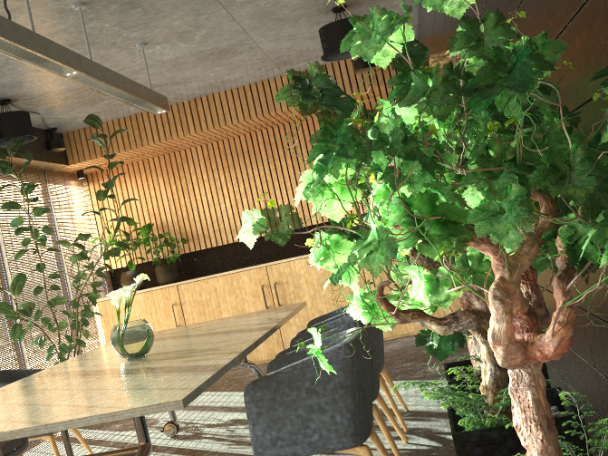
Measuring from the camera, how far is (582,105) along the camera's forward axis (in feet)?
7.69

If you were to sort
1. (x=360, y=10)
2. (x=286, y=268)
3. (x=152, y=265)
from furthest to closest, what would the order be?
(x=152, y=265)
(x=286, y=268)
(x=360, y=10)

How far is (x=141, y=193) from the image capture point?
445 inches

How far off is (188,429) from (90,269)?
3.40 m

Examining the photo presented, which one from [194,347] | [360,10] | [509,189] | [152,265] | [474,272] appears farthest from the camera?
[152,265]

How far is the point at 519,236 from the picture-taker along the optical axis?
133cm

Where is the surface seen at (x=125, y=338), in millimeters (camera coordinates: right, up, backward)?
(-1168, -724, -5184)

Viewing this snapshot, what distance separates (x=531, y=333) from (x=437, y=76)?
1.68ft

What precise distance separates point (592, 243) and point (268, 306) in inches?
359

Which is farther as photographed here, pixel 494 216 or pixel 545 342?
pixel 545 342

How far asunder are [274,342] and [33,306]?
339cm

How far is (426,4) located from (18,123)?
22.8 feet

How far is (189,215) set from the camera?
36.8 ft

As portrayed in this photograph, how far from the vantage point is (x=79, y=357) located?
6272 millimetres

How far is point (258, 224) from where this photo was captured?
1.58m

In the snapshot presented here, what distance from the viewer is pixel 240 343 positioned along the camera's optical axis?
4880mm

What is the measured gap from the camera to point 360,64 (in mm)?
9224

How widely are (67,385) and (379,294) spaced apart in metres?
2.92

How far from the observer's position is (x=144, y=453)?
12.9 ft

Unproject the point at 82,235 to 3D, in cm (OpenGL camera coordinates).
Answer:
(-254, -8, -905)

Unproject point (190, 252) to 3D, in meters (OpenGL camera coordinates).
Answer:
(-1.62, -0.35, -11.43)

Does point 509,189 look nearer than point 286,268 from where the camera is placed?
Yes

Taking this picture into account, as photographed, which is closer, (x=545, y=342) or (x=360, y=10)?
(x=545, y=342)
